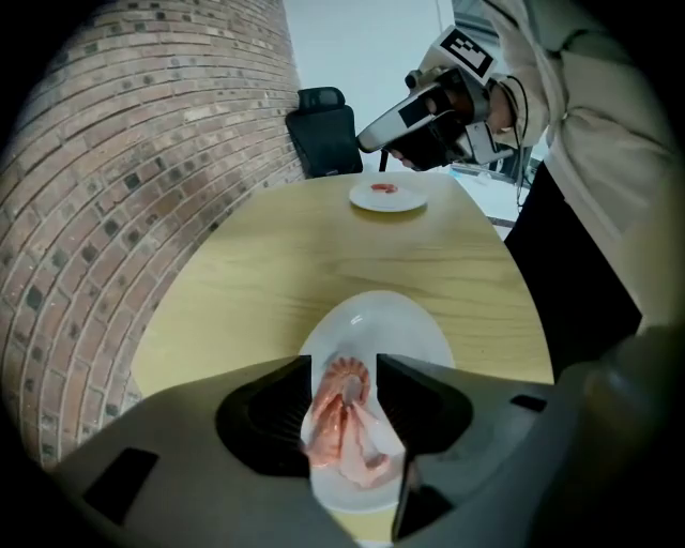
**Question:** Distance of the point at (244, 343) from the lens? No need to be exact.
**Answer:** Approximately 149 mm

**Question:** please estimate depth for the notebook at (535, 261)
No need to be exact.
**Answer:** Not found

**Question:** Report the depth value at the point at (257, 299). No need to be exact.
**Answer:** Approximately 184 mm

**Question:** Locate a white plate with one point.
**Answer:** (396, 321)

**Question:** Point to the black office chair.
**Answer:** (325, 135)

